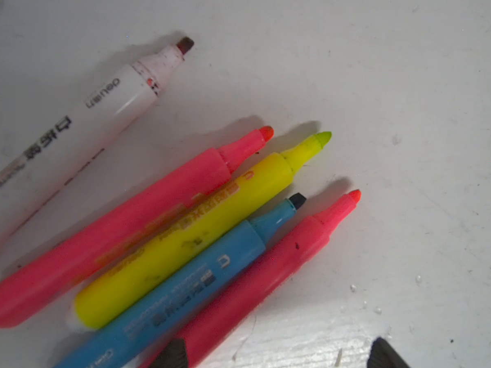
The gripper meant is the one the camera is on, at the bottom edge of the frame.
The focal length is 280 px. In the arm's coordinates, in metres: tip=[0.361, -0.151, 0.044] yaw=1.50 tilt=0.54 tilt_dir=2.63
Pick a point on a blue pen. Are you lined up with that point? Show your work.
Blue pen: at (177, 299)
Where the gripper would land: (254, 314)
Gap right in the picture ≈ -0.033 m
Gap up in the picture ≈ 0.014 m
Picture right, in the arm's axes = (cos(yaw), sin(yaw)) = (cos(1.50), sin(1.50)) = (0.071, 0.997)
Picture up, in the arm's axes = (-sin(yaw), cos(yaw)) = (-0.997, 0.071)
Move = gap right * picture right + gap up * picture up = -0.033 * (0.071, 0.997) + 0.014 * (-0.997, 0.071) = (-0.016, -0.032) m
Goal = tip + move = (0.361, -0.151) + (-0.016, -0.032) = (0.345, -0.183) m
Distance to move = sqrt((-0.016)^2 + (-0.032)^2) = 0.036 m
Lined up (within 0.02 m)? 0.036 >= 0.02, so no
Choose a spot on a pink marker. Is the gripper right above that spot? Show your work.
Pink marker: at (28, 290)
Where the gripper would land: (254, 314)
Gap right in the picture ≈ -0.082 m
Gap up in the picture ≈ 0.020 m
Picture right, in the arm's axes = (cos(yaw), sin(yaw)) = (cos(1.50), sin(1.50)) = (0.071, 0.997)
Picture up, in the arm's axes = (-sin(yaw), cos(yaw)) = (-0.997, 0.071)
Move = gap right * picture right + gap up * picture up = -0.082 * (0.071, 0.997) + 0.020 * (-0.997, 0.071) = (-0.026, -0.080) m
Goal = tip + move = (0.361, -0.151) + (-0.026, -0.080) = (0.335, -0.231) m
Distance to move = sqrt((-0.026)^2 + (-0.080)^2) = 0.084 m
Lined up (within 0.02 m)? 0.084 >= 0.02, so no
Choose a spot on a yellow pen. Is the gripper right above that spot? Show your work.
Yellow pen: at (167, 253)
Where the gripper would land: (254, 314)
Gap right in the picture ≈ -0.037 m
Gap up in the picture ≈ 0.030 m
Picture right, in the arm's axes = (cos(yaw), sin(yaw)) = (cos(1.50), sin(1.50)) = (0.071, 0.997)
Picture up, in the arm's axes = (-sin(yaw), cos(yaw)) = (-0.997, 0.071)
Move = gap right * picture right + gap up * picture up = -0.037 * (0.071, 0.997) + 0.030 * (-0.997, 0.071) = (-0.033, -0.035) m
Goal = tip + move = (0.361, -0.151) + (-0.033, -0.035) = (0.328, -0.186) m
Distance to move = sqrt((-0.033)^2 + (-0.035)^2) = 0.048 m
Lined up (within 0.02 m)? 0.048 >= 0.02, so no
